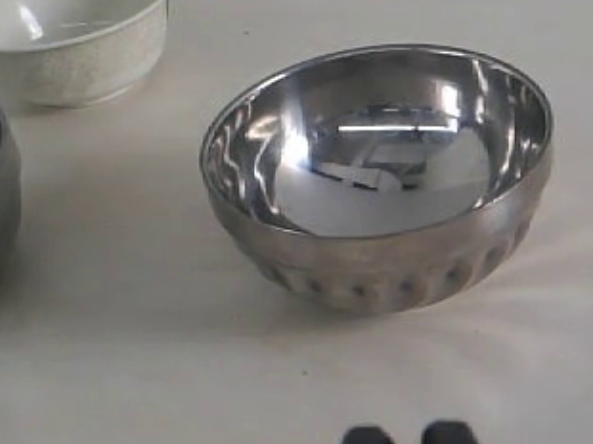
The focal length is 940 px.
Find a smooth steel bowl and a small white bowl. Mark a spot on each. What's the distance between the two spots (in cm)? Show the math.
Smooth steel bowl: pixel (375, 175), depth ≈ 38.2 cm
Small white bowl: pixel (35, 16), depth ≈ 56.6 cm
Offset in the image plane ≈ 23.5 cm
Depth offset = 56.6 − 38.2 = 18.4 cm
Straight-line distance = √(offset in the image plane² + depth offset²) = √(23.5² + 18.4²) = 29.8 cm
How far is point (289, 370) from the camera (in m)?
0.359
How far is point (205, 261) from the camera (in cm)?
41.6
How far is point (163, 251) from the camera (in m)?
0.425
